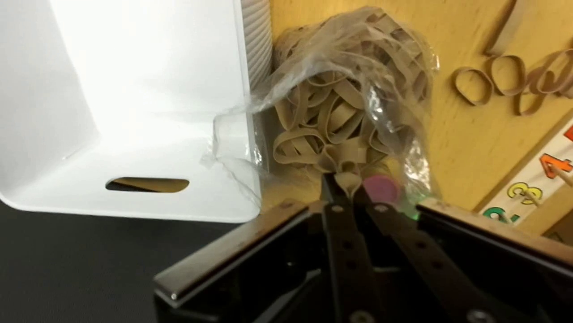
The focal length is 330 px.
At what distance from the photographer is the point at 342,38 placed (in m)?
0.223

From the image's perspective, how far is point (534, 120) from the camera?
1.232 ft

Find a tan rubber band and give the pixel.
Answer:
(348, 181)

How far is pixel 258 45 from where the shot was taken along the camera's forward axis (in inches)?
11.15

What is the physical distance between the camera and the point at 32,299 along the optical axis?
1.366ft

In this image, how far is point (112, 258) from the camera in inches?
18.44

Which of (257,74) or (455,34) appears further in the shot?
(455,34)

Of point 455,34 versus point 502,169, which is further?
point 502,169

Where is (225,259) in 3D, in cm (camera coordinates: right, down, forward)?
(-1.7, 2.8, 9.4)

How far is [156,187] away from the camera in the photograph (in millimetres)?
383

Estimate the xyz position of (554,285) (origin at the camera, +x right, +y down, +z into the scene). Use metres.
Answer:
(0.073, 0.033, 0.089)

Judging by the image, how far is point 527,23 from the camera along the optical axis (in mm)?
333

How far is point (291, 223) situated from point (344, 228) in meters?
0.019

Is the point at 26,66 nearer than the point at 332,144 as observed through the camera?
No

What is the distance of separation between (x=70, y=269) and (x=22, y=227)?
122mm

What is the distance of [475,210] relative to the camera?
0.441m

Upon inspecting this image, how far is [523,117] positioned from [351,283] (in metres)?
0.402

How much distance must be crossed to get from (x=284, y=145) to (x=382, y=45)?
105 mm
